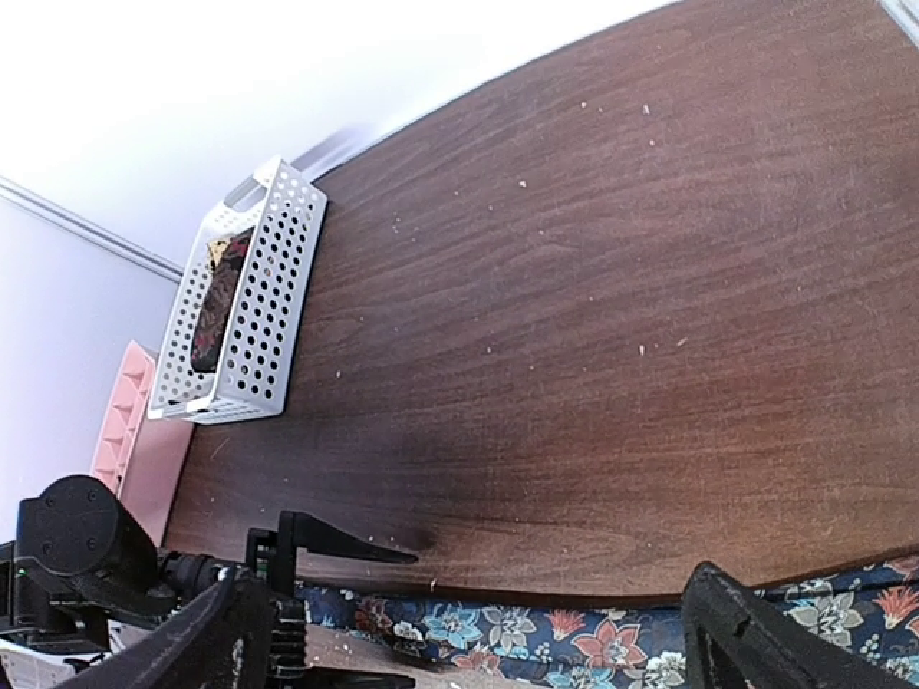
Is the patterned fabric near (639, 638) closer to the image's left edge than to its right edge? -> no
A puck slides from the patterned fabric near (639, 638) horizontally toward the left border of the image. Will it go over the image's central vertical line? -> yes
